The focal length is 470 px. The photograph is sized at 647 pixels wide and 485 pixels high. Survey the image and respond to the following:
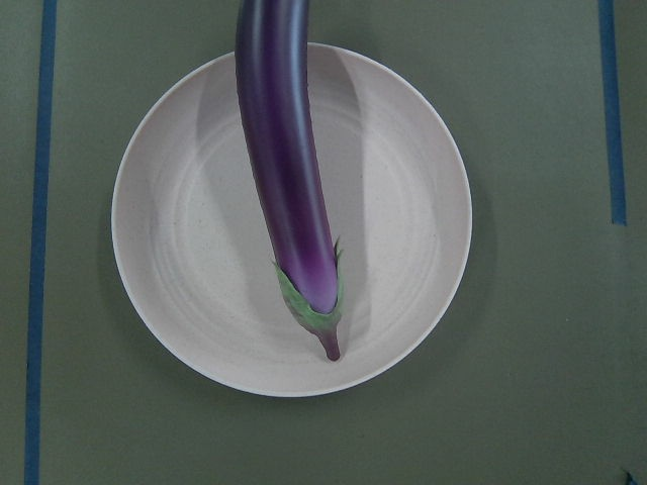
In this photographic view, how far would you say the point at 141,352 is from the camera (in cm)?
31.6

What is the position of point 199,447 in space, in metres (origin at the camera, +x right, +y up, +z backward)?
(-0.082, -0.134, -0.311)

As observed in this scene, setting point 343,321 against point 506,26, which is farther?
point 506,26

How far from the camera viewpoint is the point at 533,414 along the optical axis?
0.313 meters

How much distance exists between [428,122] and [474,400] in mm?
187

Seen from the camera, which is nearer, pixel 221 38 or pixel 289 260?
pixel 289 260

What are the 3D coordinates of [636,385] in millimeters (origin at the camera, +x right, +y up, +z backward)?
(210, -94, -315)

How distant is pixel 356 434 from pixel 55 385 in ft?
0.671

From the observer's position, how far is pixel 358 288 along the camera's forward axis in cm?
31.7

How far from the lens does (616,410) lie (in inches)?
12.34

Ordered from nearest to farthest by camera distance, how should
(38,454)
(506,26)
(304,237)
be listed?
1. (304,237)
2. (38,454)
3. (506,26)

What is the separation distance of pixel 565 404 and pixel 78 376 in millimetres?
327

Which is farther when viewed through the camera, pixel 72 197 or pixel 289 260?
pixel 72 197

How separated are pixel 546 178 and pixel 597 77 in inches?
3.29

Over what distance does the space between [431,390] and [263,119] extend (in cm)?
20.5

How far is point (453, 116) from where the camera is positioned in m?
0.331

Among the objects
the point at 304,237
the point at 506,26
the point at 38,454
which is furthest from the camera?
the point at 506,26

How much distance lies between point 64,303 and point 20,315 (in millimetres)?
31

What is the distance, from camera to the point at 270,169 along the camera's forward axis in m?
0.273

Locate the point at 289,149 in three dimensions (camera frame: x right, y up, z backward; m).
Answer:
(-0.020, 0.055, -0.271)

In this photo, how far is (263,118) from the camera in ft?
0.880

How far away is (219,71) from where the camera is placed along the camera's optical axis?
1.006 ft

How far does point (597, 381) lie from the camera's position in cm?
31.5
